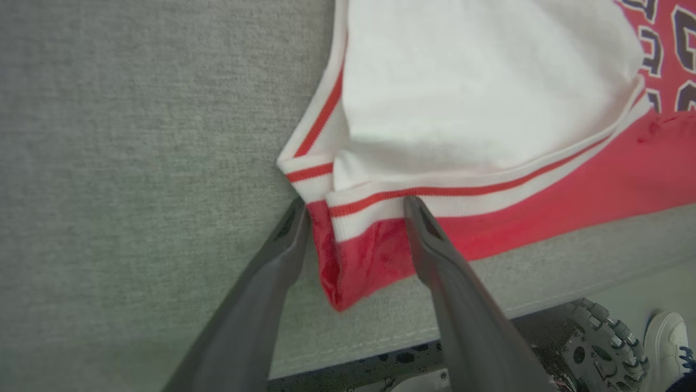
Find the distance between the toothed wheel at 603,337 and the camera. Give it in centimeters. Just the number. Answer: 35.9
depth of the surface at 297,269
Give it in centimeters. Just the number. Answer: 8.6
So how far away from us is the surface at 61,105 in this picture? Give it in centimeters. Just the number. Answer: 7.6
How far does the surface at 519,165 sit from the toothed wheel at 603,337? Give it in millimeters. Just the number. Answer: 446
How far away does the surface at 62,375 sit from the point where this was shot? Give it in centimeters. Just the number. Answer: 8.1
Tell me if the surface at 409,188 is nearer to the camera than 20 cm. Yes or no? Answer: yes
